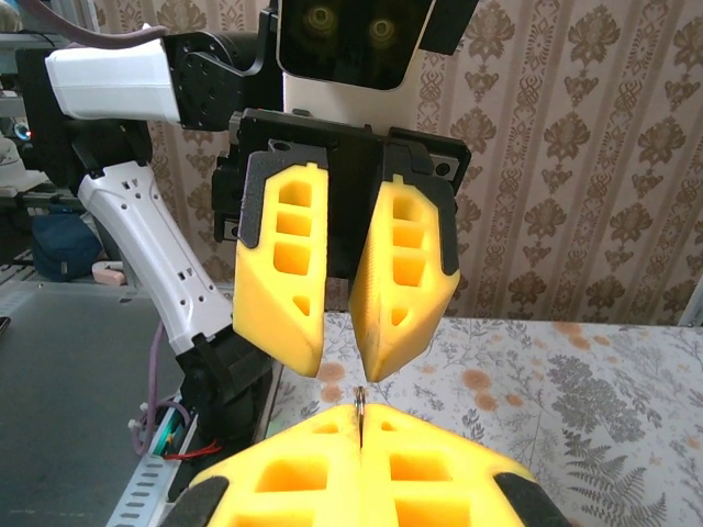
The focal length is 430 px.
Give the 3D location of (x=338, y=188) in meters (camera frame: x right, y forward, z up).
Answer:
(-0.006, 0.169, 0.029)

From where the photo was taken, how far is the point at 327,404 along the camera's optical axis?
551 millimetres

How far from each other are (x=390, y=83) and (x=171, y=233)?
338 mm

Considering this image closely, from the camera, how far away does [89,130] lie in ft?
1.23

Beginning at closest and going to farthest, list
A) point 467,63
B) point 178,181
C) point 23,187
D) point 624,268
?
point 467,63 < point 178,181 < point 624,268 < point 23,187

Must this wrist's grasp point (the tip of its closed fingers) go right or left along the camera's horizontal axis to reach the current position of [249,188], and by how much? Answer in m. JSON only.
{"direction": "left", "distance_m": 0.033}

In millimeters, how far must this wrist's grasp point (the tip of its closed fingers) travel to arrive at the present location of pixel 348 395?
496

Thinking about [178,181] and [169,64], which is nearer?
[169,64]

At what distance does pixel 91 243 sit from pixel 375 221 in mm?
830

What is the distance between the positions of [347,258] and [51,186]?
122.8 centimetres

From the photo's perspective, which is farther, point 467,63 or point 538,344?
point 538,344

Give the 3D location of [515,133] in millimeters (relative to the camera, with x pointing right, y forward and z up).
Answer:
(243, 645, 196)

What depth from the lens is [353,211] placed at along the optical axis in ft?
0.58

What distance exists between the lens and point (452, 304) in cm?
80.1

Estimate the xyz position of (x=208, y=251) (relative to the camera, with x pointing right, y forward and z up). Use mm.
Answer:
(-262, 765, 20)

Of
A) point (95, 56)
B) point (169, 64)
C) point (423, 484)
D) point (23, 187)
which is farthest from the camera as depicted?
point (23, 187)

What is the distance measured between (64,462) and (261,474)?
0.54m

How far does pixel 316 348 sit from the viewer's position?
0.11 m

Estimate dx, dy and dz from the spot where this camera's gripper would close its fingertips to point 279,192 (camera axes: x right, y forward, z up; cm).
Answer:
(-2.5, 4.0, 5.8)

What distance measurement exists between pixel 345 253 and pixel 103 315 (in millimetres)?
662

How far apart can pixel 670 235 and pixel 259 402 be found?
2.334 feet

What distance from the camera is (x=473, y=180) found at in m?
0.68

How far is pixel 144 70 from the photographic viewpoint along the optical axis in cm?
29.0

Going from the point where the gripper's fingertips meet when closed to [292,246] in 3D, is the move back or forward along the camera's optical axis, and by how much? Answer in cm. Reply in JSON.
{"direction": "forward", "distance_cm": 3.0}

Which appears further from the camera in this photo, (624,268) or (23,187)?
(23,187)

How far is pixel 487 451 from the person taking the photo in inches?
2.77

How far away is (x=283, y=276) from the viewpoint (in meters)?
0.12
